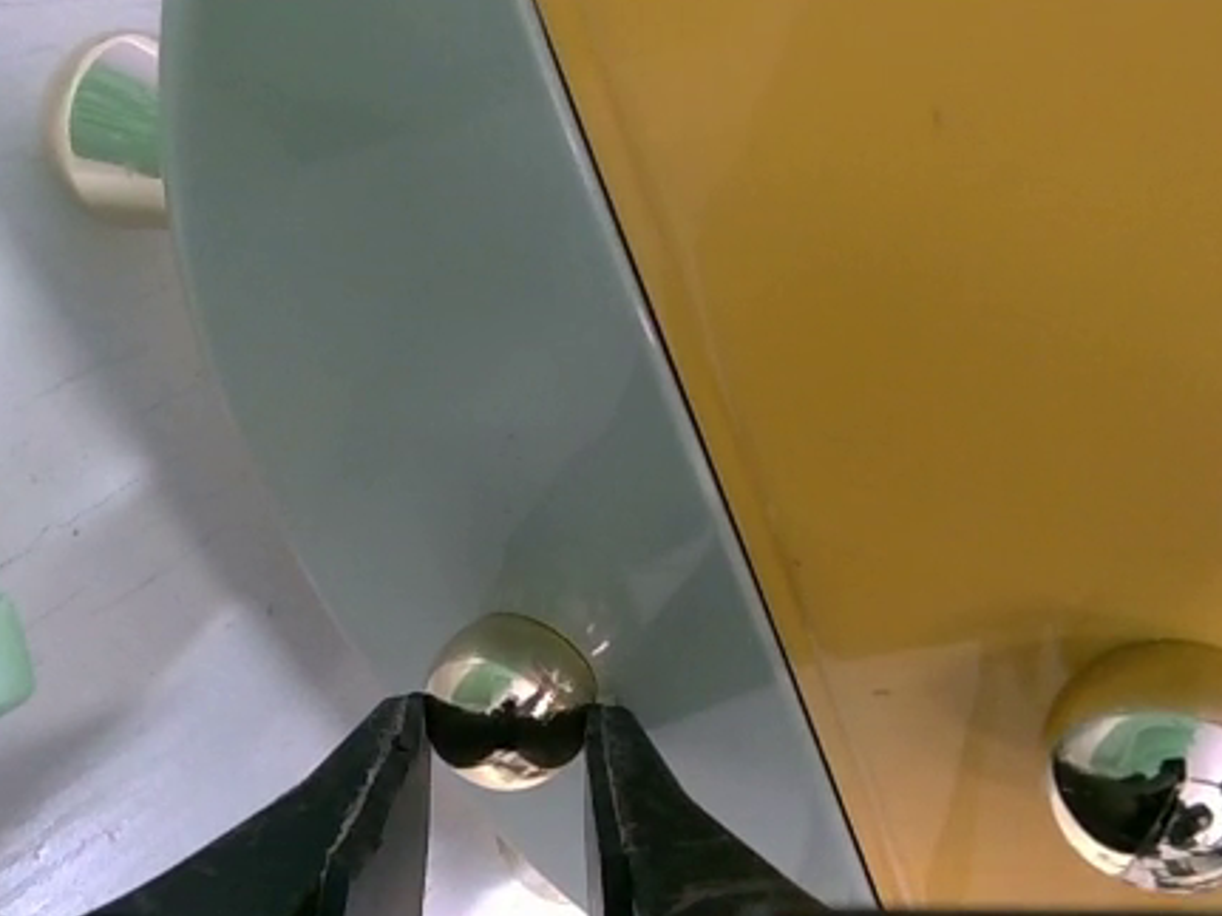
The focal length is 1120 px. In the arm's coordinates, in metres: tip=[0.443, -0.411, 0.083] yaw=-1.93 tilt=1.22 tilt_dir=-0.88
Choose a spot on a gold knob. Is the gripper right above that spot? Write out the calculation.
Gold knob: at (1178, 747)
Where the gripper would land: (508, 728)
Offset right in the image ≈ -0.006 m, after correcting for the viewing angle (in raw pixels, the point is right of the landing spot)
Offset up in the image ≈ 0.001 m
Image right, in the arm's axes = (cos(yaw), sin(yaw)) = (cos(-1.93), sin(-1.93)) = (-0.352, -0.936)
Image up, in the arm's axes = (-sin(yaw), cos(yaw)) = (0.936, -0.352)
Move = offset right · image right + offset up · image up = -0.006 · (-0.352, -0.936) + 0.001 · (0.936, -0.352) = (0.003, 0.005) m
Target = tip + move = (0.443, -0.411) + (0.003, 0.005) = (0.446, -0.406) m
Distance to move = √(0.003² + 0.005²) = 0.006 m
Lined up (within 0.02 m)? 0.006 < 0.02, so yes
